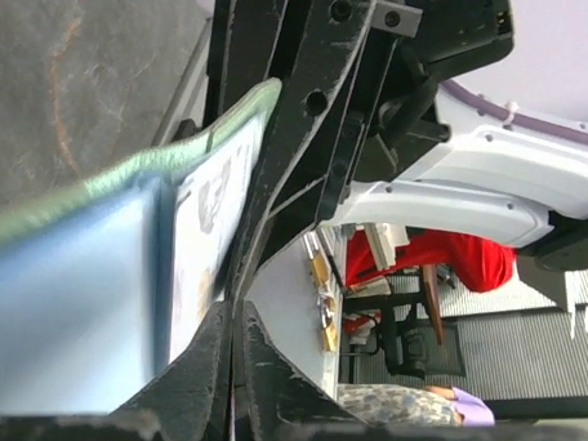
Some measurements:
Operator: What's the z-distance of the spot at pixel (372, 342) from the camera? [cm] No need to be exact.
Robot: 387 centimetres.
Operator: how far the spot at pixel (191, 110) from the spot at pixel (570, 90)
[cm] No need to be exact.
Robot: 47 centimetres.
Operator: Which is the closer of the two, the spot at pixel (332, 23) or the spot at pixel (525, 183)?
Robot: The spot at pixel (332, 23).
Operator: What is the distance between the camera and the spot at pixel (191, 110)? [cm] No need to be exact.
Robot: 57 centimetres.
